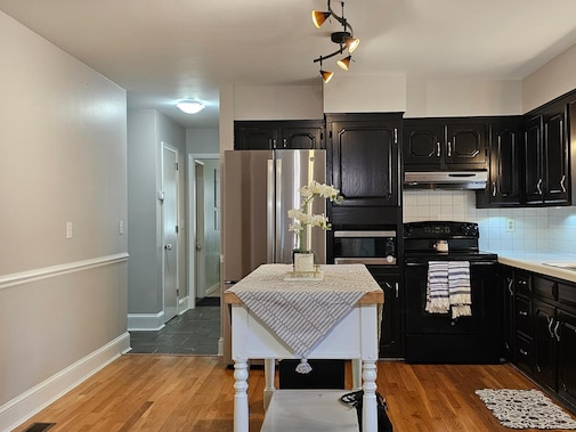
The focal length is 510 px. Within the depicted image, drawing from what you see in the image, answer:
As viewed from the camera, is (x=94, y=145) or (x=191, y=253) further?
(x=191, y=253)

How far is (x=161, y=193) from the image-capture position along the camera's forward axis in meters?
5.81

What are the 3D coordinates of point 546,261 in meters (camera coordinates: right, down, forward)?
(1.87, 0.33, 3.61)

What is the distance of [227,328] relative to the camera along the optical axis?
4.31 metres

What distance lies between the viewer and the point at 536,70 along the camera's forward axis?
13.9ft

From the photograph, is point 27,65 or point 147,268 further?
point 147,268

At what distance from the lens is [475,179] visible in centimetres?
447

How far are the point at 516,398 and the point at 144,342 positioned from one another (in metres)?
3.48

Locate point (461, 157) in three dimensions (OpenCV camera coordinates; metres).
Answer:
(1.57, -0.53, 4.55)

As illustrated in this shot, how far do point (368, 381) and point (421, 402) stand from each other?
1.51m

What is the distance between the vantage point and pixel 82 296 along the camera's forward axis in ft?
13.1

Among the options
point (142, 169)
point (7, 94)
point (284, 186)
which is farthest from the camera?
point (142, 169)

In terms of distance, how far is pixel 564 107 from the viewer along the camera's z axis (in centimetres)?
379

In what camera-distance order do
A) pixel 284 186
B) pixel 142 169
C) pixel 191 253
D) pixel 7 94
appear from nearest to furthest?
1. pixel 7 94
2. pixel 284 186
3. pixel 142 169
4. pixel 191 253

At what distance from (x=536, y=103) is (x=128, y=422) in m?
3.97

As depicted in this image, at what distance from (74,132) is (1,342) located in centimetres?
162

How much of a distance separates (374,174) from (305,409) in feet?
7.20

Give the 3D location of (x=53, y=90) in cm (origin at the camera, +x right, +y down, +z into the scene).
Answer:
(-164, -88, 356)

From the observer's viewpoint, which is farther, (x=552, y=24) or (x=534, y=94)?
(x=534, y=94)

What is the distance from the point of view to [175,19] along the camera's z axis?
10.2 ft

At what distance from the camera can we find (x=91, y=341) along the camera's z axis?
13.7 feet

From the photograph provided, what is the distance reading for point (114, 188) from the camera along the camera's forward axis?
4.59 m

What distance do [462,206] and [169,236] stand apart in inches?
133
